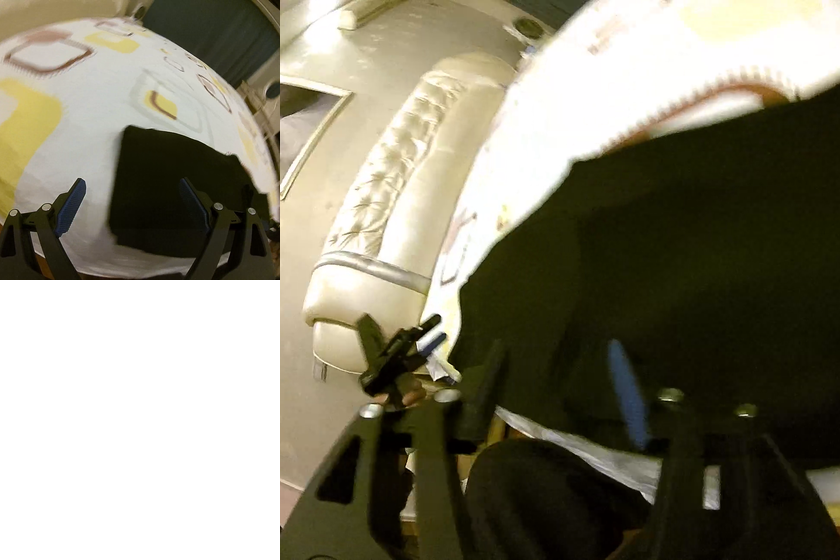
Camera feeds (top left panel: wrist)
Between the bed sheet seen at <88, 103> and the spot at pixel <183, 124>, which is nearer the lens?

The closer one is the bed sheet seen at <88, 103>.

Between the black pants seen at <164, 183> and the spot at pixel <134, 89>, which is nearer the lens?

The closer one is the black pants seen at <164, 183>.

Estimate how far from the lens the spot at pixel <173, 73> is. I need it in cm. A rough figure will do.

The depth is 44 cm.

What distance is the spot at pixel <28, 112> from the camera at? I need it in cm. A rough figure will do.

14 cm.

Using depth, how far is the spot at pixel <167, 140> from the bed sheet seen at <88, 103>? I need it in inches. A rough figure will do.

The distance is about 5 in.

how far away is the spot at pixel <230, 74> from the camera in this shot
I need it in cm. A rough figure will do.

It's 222 cm away.

